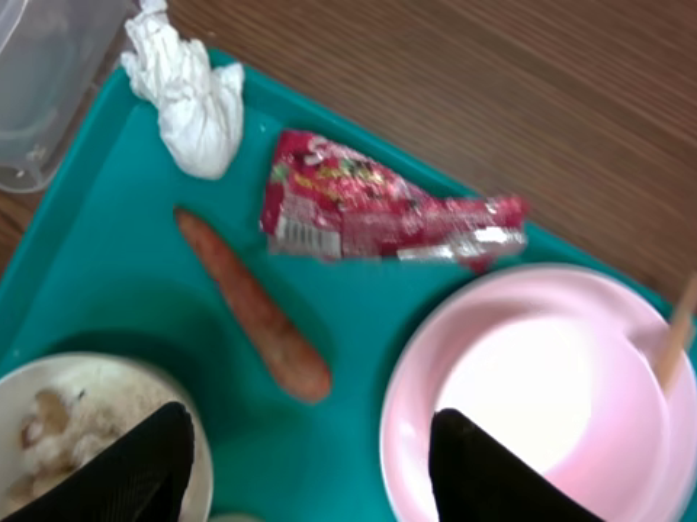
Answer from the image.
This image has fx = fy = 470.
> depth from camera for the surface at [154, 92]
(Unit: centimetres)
21.9 cm
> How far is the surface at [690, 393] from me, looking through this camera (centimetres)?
27.7 cm
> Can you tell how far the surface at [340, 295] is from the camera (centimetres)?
26.8 cm
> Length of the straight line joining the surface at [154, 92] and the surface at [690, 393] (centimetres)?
32.9 cm
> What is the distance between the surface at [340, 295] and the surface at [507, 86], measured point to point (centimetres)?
15.5 cm
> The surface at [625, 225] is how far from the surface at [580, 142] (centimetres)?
5.7 cm
